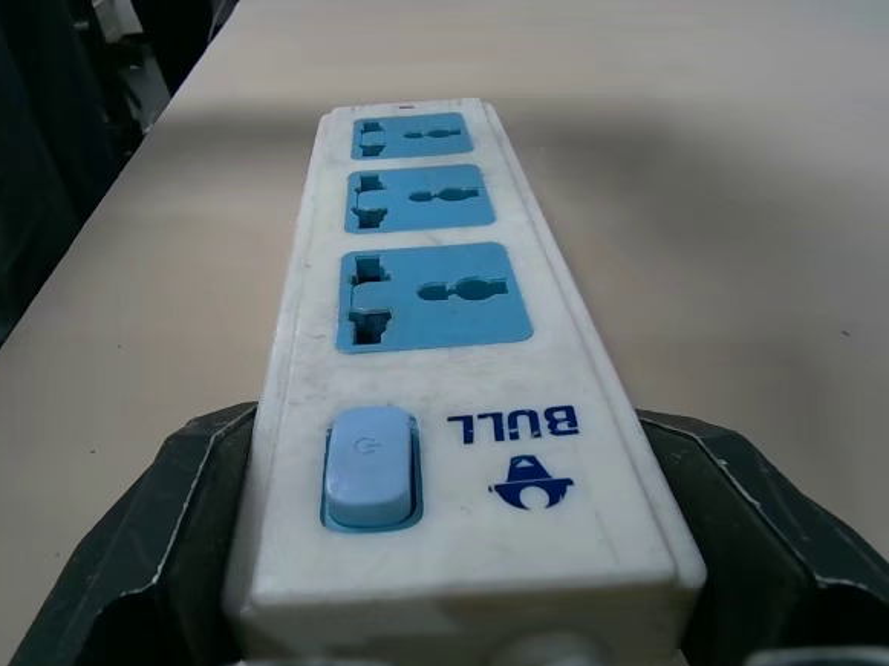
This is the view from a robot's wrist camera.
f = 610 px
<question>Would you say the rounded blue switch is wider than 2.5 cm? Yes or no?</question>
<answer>no</answer>
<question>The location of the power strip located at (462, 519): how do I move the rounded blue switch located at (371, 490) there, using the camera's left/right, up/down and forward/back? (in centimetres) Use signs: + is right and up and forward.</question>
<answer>(1.1, -0.3, 0.0)</answer>
